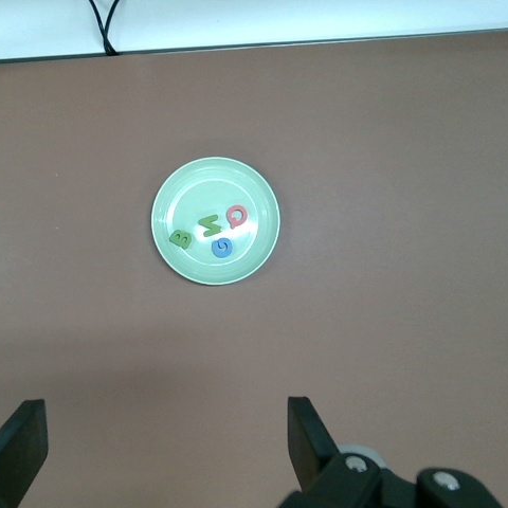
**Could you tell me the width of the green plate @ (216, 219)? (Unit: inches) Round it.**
8 in

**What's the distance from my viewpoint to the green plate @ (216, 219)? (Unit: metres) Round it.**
0.65 m

